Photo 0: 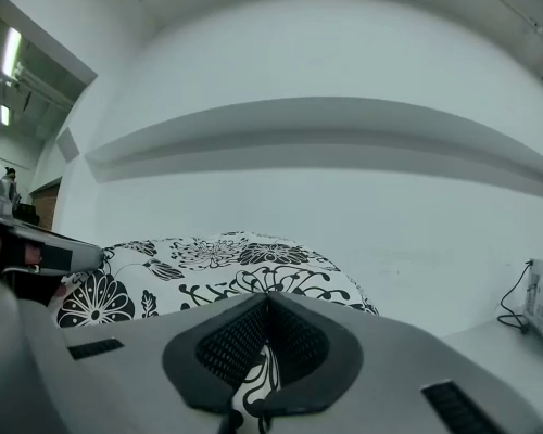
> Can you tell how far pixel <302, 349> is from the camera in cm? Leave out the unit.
6.7
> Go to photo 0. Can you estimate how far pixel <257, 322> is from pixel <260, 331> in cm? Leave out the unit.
1.0
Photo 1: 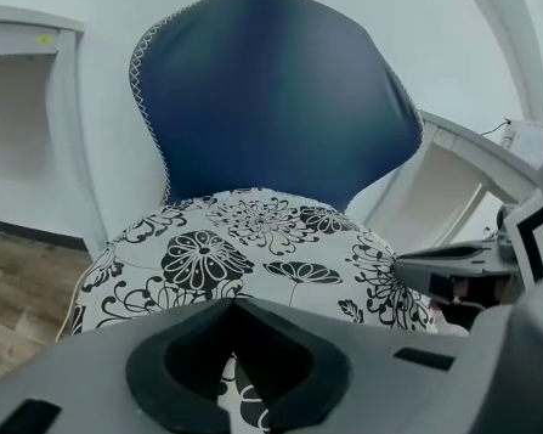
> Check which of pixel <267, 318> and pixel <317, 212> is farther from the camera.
pixel <317, 212>
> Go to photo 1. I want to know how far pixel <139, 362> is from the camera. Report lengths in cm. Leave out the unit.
4.0
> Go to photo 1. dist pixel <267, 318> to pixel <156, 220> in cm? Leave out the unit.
15.3
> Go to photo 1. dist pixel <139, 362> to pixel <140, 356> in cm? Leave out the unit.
0.4
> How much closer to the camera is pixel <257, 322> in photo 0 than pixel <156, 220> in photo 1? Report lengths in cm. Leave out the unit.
8.1
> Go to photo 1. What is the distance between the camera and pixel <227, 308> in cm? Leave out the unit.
9.2
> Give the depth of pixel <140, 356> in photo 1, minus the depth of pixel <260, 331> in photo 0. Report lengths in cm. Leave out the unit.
-4.7
